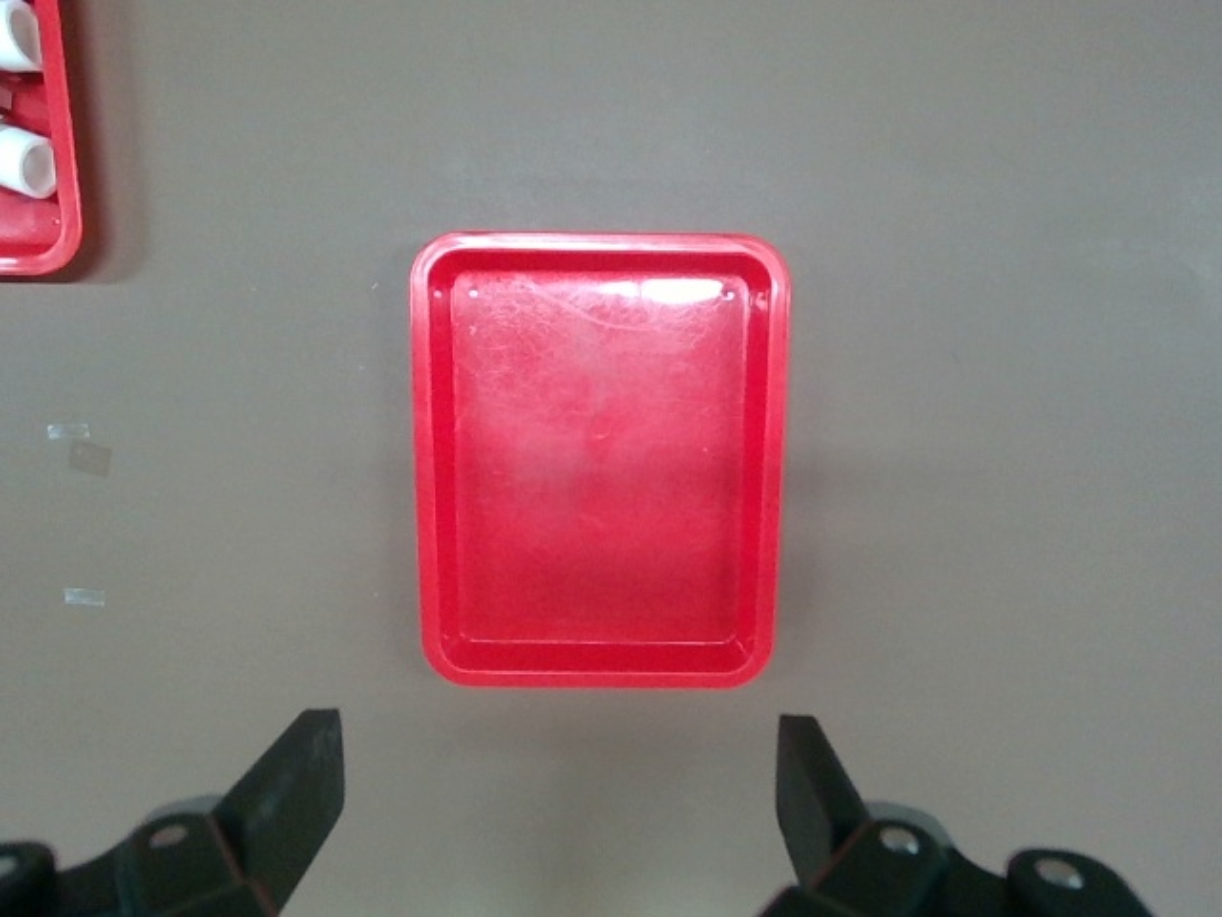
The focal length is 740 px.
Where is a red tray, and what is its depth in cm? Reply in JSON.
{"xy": [600, 373], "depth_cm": 54.8}
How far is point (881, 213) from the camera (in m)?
0.530
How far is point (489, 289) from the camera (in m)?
0.537
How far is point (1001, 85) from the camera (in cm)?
51.6
